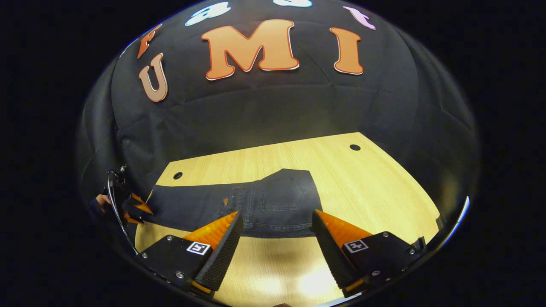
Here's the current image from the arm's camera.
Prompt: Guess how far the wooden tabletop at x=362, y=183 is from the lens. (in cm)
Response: It's roughly 40.0 cm from the lens.

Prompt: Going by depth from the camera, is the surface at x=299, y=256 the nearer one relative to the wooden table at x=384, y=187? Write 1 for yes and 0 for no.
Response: 1

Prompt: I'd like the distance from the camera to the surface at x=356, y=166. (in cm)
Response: The surface at x=356, y=166 sits about 47.4 cm away.

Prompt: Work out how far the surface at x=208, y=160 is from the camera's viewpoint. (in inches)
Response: Estimated at 25.5 in.

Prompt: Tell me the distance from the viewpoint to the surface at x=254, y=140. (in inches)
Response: The surface at x=254, y=140 sits about 26.4 in away.

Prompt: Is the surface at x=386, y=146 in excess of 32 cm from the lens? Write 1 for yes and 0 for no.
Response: 1

